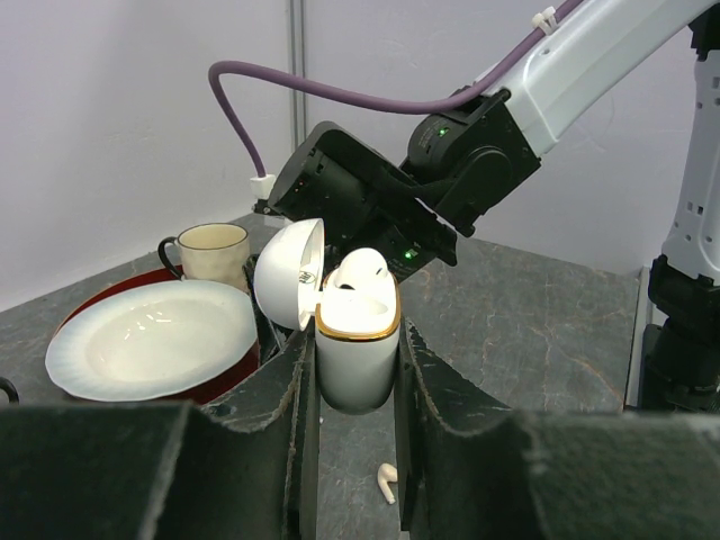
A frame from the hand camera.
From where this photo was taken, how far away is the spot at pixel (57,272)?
63.9 centimeters.
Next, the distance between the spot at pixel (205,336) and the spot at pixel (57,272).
31.2 centimeters.
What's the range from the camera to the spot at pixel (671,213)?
68.4 centimeters.
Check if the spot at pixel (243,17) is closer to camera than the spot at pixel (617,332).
No.
